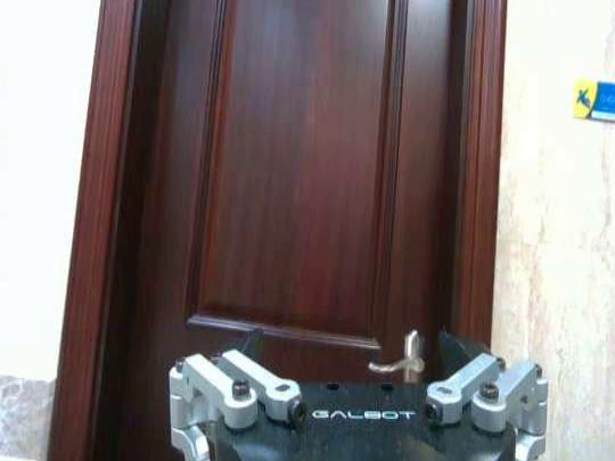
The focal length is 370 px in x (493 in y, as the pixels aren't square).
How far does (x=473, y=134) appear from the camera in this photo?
2.275 feet

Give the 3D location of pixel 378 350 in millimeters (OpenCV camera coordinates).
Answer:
(150, 188, 771)

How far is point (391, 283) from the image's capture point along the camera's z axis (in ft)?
2.56

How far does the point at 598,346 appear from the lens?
0.66m

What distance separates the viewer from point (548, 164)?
691 millimetres

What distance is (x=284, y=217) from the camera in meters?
0.81

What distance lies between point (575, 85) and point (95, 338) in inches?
39.33

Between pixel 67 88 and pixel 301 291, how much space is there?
1.838 ft

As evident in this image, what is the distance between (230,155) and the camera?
828mm

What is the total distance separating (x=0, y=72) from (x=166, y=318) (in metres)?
0.49

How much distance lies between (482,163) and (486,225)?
0.298 ft

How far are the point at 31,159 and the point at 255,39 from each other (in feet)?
1.59

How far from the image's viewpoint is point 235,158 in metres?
0.83

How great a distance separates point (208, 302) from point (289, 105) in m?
0.37

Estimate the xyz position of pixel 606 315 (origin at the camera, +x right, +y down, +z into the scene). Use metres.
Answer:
(0.570, 0.123, 0.664)

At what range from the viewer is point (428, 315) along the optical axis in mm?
761

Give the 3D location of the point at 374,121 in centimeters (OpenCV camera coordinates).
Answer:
(14.8, -18.2, 80.7)

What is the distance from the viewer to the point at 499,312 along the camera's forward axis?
2.232 feet
